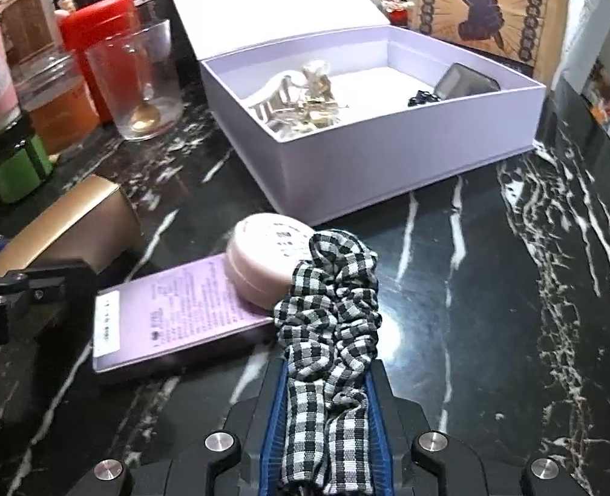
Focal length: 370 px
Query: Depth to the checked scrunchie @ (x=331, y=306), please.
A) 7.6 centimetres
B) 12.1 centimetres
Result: B
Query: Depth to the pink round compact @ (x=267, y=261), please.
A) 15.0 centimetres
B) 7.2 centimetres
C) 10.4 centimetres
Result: A
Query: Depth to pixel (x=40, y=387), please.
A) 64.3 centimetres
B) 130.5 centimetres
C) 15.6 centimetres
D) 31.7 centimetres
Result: C
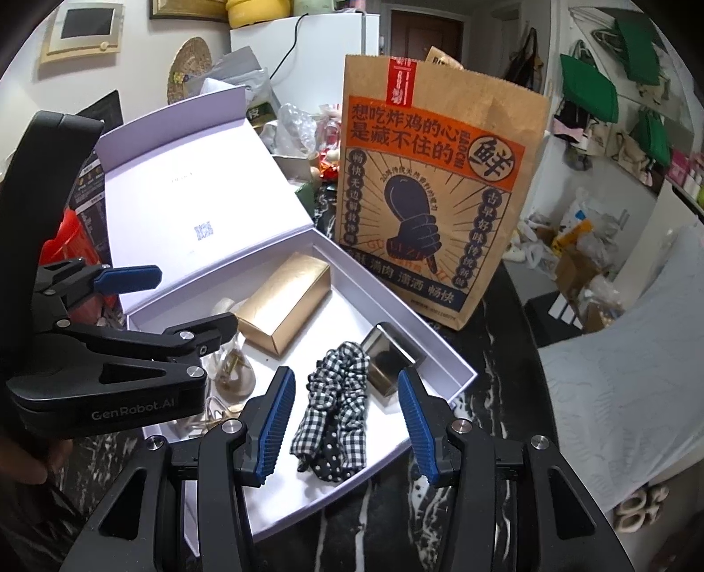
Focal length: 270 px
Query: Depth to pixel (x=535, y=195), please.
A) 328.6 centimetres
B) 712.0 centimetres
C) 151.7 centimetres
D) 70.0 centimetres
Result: C
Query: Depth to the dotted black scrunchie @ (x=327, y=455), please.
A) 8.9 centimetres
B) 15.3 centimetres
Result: B
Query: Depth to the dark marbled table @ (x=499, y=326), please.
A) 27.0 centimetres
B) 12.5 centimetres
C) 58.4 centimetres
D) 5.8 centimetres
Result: A
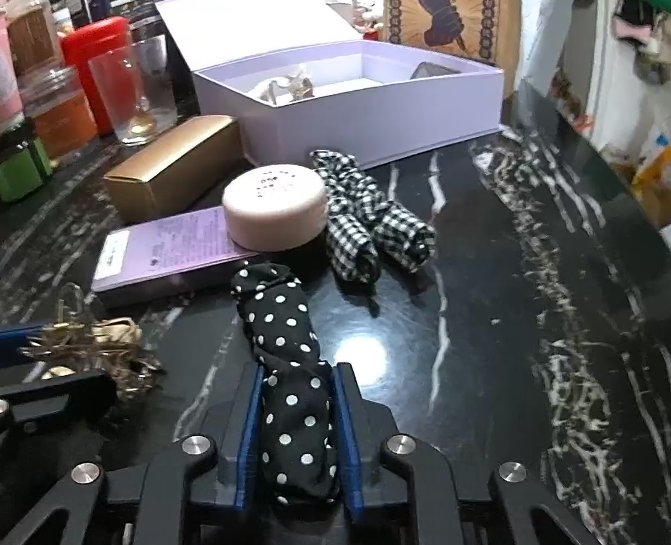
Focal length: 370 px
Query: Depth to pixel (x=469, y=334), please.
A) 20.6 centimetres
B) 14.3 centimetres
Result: B
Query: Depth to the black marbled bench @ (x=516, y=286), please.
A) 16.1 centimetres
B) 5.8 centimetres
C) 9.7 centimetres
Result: A
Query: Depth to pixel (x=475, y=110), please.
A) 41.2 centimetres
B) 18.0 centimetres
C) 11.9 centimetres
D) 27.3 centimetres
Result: D
